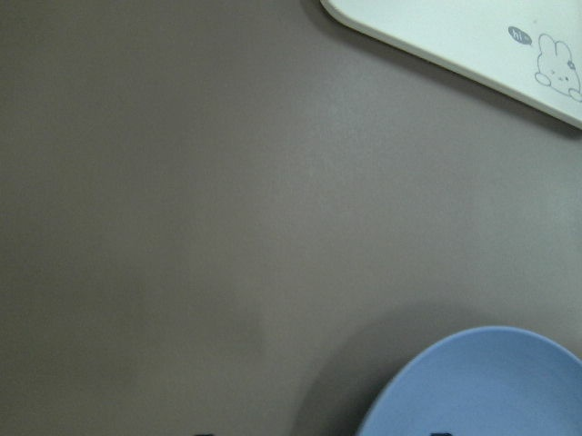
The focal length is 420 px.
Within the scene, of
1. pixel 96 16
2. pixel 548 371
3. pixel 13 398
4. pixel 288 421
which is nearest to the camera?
pixel 13 398

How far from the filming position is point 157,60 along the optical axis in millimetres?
243

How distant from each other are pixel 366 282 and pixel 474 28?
0.24 m

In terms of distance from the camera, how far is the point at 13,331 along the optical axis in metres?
0.18

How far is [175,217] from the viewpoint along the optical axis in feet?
0.73

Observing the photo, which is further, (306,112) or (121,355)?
(306,112)

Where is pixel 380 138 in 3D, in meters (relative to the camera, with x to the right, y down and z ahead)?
(0.061, -0.056, 0.288)

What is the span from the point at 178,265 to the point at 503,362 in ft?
0.68

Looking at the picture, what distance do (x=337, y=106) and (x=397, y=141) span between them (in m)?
0.05

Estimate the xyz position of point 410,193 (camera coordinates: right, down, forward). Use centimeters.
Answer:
(8.0, -1.8, 28.5)

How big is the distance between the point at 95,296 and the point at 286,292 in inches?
3.78

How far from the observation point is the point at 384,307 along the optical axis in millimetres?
254

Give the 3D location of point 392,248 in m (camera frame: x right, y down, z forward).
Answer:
(0.064, 0.018, 0.268)

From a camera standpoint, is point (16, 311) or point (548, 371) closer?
point (16, 311)

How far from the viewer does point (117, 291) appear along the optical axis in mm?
203

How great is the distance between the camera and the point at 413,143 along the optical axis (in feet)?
0.98

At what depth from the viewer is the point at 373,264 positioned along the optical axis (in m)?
0.26

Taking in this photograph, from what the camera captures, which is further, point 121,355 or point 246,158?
point 246,158

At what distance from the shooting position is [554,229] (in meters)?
0.33

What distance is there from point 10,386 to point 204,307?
0.09m

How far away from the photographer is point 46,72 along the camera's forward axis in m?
0.22

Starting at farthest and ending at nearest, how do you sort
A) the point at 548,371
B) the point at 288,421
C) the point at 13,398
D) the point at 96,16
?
the point at 548,371 > the point at 96,16 > the point at 288,421 > the point at 13,398

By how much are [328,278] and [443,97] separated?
0.17 meters
